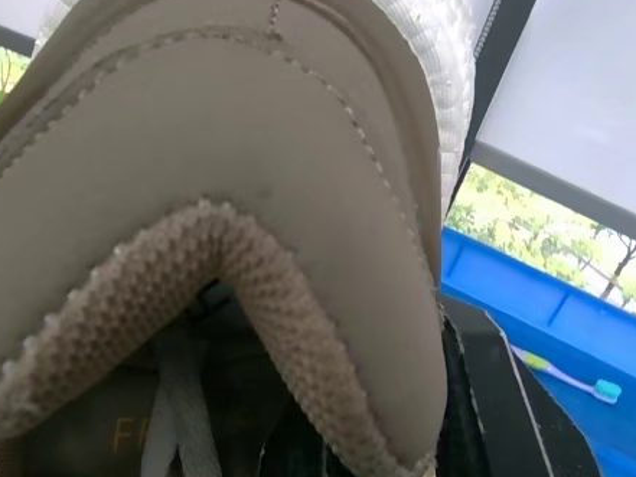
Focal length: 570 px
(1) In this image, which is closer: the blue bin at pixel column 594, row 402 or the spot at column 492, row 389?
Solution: The spot at column 492, row 389.
